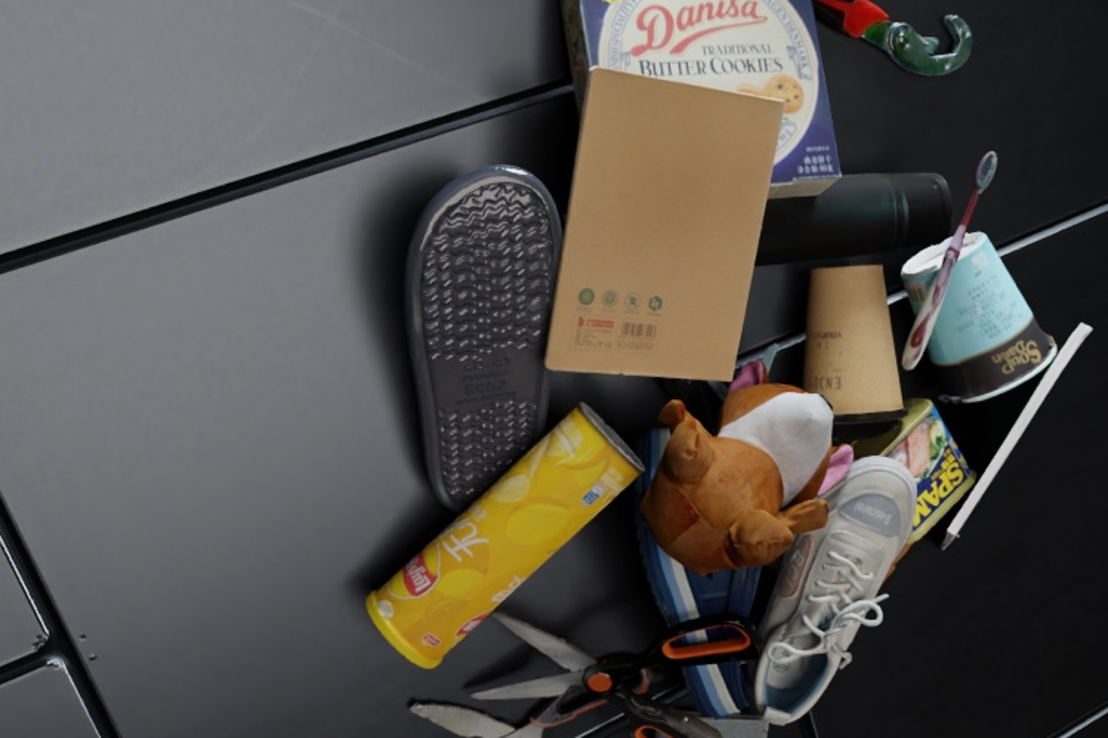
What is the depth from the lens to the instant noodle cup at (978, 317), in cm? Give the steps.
Opposite edges: (921, 250), (1010, 390)
True span across the line of sight ≈ 14.2 cm
Span in pixels = sqrt((1010 - 921)^2 + (390 - 250)^2) = 166 px
Focal length ≈ 1360 px
Distance from the camera = focal length * true span / span in pixels = 1360 * 14.2 / 166 = 116.3 cm
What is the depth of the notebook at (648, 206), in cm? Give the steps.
Opposite edges: (682, 82), (634, 377)
True span across the line of sight ≈ 20.8 cm
Span in pixels = sqrt((682 - 634)^2 + (377 - 82)^2) = 299 px
Distance from the camera = focal length * true span / span in pixels = 1360 * 20.8 / 299 = 94.6 cm
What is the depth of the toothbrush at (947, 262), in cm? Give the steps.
Opposite edges: (993, 152), (906, 370)
True span across the line of sight ≈ 19.0 cm
Span in pixels = sqrt((993 - 906)^2 + (370 - 152)^2) = 235 px
Distance from the camera = focal length * true span / span in pixels = 1360 * 19.0 / 235 = 110.0 cm
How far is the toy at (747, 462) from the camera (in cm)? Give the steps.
Opposite edges: (656, 469), (849, 469)
True span across the line of sight ≈ 14.2 cm
Span in pixels = 849 - 656 = 193 px
Distance from the camera = focal length * true span / span in pixels = 1360 * 14.2 / 193 = 100.1 cm
